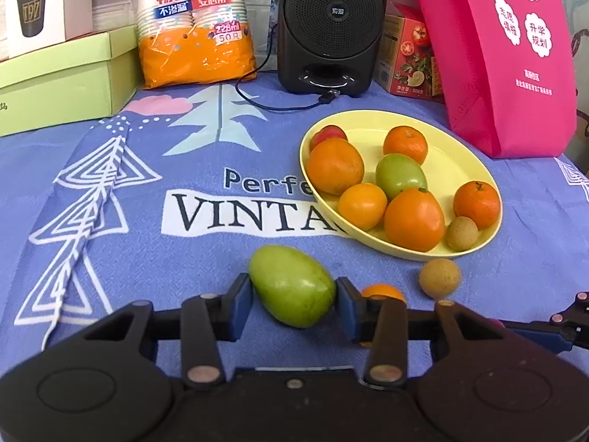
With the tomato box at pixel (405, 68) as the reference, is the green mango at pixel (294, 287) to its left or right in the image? left
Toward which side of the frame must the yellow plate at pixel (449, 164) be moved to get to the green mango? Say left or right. left
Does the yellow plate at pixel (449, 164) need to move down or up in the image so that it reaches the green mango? down
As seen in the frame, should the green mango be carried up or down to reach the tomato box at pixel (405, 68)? up
